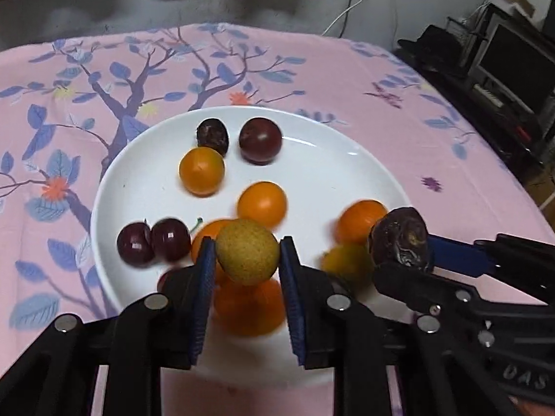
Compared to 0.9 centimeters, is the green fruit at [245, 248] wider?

yes

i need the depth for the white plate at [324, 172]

28.2 centimeters

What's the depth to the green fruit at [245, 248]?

10.8 centimeters

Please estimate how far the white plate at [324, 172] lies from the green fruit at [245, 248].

19.1 centimeters

